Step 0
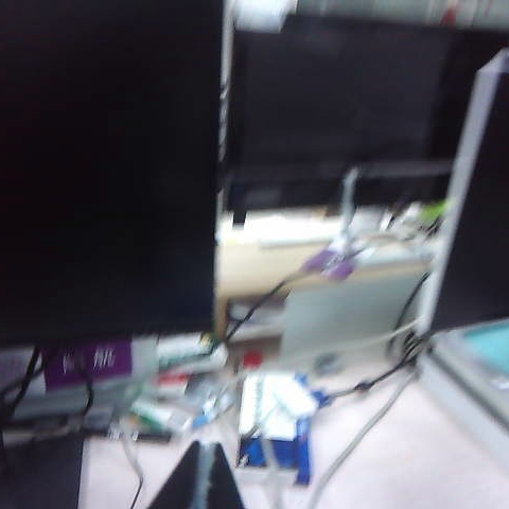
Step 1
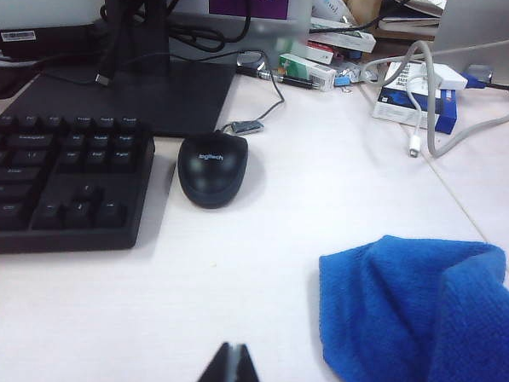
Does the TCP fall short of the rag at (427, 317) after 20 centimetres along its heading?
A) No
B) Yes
A
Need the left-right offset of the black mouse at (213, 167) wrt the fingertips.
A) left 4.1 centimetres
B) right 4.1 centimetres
A
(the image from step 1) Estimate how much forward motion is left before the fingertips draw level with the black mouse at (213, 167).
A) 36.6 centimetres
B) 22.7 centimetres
B
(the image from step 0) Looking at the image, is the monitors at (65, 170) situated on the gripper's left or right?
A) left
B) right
A
